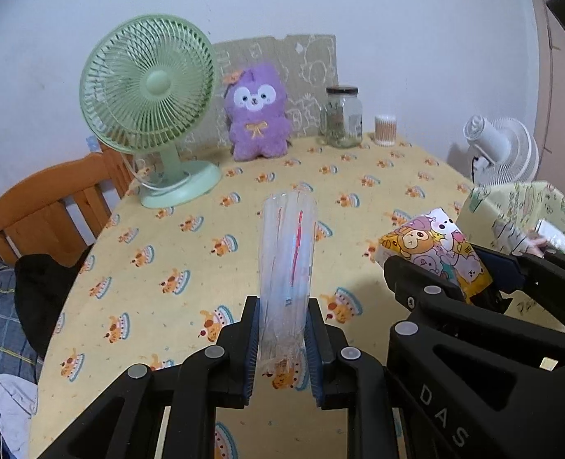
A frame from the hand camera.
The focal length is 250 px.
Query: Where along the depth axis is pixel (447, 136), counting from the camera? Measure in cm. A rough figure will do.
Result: It's about 71 centimeters away.
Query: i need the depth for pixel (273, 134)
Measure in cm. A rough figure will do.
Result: Looks like 51 centimeters.
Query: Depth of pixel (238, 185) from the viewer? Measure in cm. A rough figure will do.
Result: Looks like 45 centimeters.
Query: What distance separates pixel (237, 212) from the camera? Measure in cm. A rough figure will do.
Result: 38 centimeters or so.
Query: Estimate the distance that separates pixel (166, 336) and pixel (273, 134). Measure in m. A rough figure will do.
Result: They're about 0.44 meters apart.
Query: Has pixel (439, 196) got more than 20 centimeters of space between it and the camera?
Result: yes
